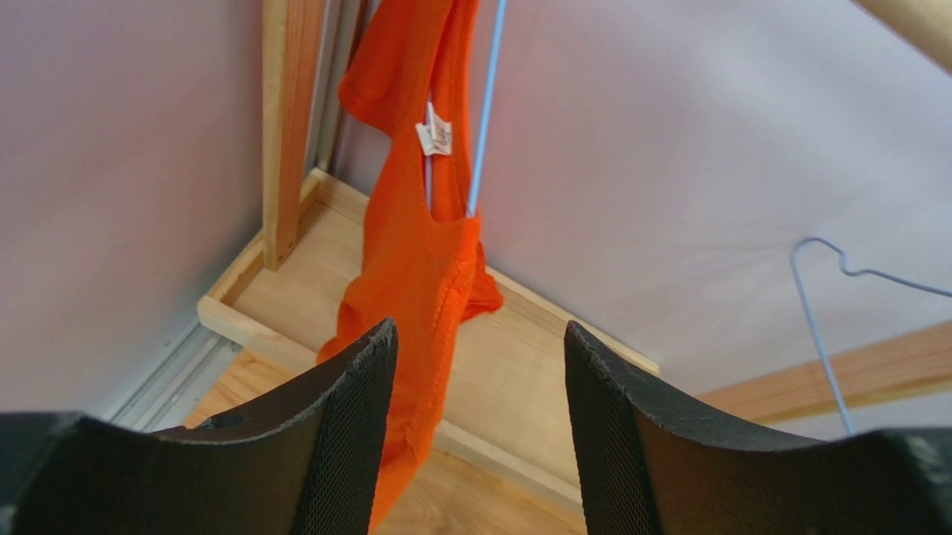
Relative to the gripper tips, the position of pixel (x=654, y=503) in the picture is lower.
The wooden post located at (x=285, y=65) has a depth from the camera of 333 mm.
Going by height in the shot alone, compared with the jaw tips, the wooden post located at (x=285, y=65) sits higher.
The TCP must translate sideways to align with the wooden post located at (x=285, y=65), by 138 mm left.
